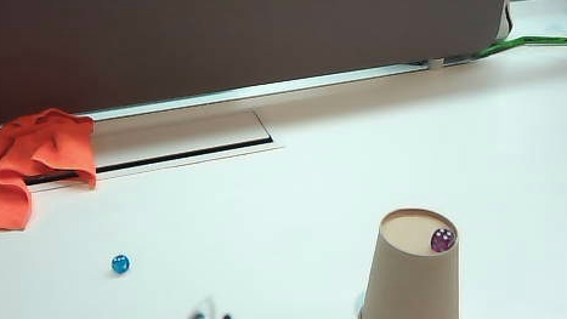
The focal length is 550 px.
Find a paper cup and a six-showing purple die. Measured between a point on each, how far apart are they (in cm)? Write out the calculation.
Paper cup: pixel (408, 315), depth ≈ 37.7 cm
Six-showing purple die: pixel (443, 237), depth ≈ 36.6 cm
Gap in the image plane ≈ 6.0 cm
Depth gap = 37.7 - 36.6 = 1.1 cm
Straight-line distance = √(gap in the image plane² + depth gap²) = √(6.0² + 1.1²) = 6.1 cm
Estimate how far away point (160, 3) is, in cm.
68.8
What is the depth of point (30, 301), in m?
0.459
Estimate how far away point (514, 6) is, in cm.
117.2
